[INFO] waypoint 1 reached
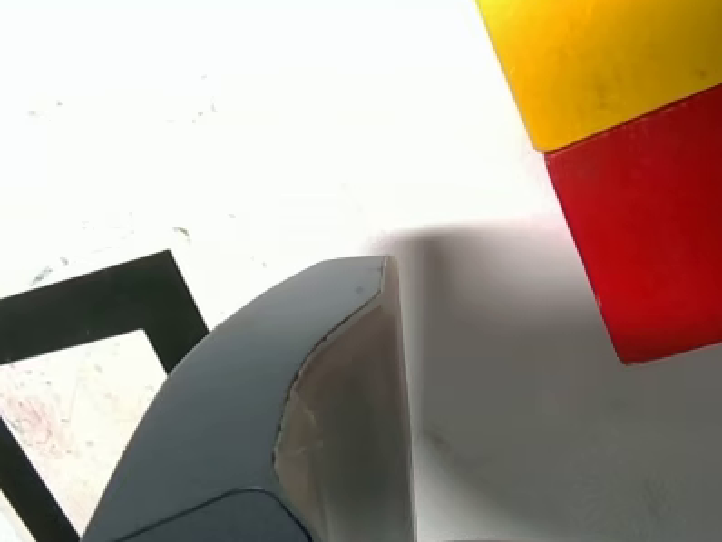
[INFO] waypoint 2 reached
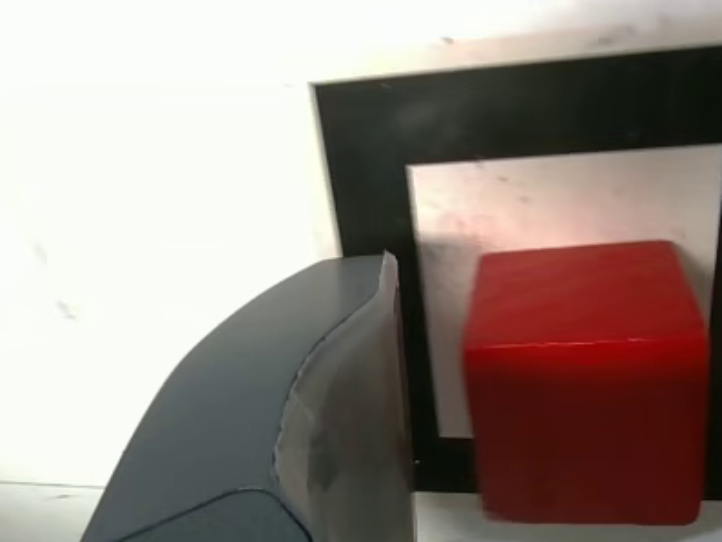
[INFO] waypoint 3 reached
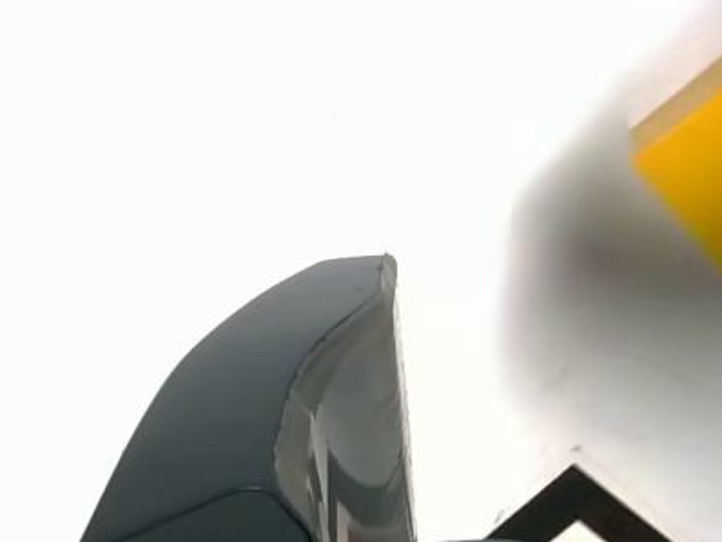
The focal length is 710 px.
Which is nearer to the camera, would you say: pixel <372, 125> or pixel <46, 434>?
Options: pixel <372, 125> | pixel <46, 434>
pixel <372, 125>
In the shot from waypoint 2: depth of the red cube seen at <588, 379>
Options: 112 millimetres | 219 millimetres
112 millimetres
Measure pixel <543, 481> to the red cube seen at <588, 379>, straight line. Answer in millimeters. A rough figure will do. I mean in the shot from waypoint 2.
22 millimetres
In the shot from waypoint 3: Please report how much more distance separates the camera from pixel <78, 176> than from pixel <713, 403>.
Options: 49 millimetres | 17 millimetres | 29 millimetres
49 millimetres
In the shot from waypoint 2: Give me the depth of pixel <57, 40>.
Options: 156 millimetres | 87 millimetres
156 millimetres
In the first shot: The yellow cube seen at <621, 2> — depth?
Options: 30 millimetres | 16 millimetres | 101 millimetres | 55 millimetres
101 millimetres
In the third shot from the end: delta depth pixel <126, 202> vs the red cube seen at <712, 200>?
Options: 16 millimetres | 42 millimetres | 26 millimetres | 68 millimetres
68 millimetres
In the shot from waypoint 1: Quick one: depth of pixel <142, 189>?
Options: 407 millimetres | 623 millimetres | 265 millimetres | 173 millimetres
173 millimetres
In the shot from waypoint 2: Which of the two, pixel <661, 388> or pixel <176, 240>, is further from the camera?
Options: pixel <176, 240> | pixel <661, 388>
pixel <176, 240>
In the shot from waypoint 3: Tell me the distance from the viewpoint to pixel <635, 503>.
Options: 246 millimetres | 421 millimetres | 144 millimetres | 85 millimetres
246 millimetres
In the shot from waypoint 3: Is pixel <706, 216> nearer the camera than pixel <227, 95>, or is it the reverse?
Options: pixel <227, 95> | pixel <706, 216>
pixel <706, 216>
